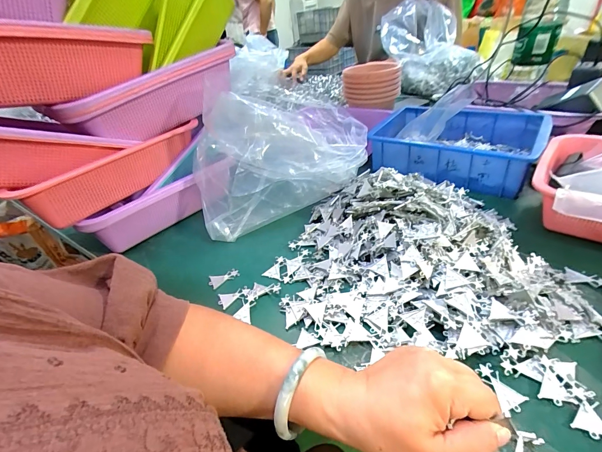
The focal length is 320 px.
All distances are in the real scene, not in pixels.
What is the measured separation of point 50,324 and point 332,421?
0.590 ft

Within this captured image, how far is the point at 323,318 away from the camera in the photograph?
386 millimetres

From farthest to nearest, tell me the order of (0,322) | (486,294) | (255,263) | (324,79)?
(324,79)
(255,263)
(486,294)
(0,322)

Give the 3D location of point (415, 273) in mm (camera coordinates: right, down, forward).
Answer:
(141, 59, 393)

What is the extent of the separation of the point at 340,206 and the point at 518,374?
32.4 cm

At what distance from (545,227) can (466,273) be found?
0.672 feet

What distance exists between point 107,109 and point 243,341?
0.37 m

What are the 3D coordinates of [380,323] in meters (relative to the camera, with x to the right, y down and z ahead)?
(0.093, 0.114, 0.372)

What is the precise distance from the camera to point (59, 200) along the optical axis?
1.437ft

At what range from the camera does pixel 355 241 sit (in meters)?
0.48

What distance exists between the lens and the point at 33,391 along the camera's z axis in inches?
5.38

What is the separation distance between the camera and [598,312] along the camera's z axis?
362 mm

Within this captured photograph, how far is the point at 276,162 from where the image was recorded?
0.52 m

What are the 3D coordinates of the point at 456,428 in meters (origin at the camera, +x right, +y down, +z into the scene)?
(0.097, 0.126, 0.199)

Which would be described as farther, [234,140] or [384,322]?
[234,140]

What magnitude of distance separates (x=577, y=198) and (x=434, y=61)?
31.33 inches

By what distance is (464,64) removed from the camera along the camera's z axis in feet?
3.35

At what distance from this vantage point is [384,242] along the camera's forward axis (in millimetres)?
444

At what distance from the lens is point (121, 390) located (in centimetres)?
16.2

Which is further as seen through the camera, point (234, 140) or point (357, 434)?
point (234, 140)

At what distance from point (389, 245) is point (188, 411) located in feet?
1.06

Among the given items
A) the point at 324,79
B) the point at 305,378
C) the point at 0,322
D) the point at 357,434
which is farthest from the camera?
the point at 324,79

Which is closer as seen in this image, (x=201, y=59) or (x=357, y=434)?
(x=357, y=434)
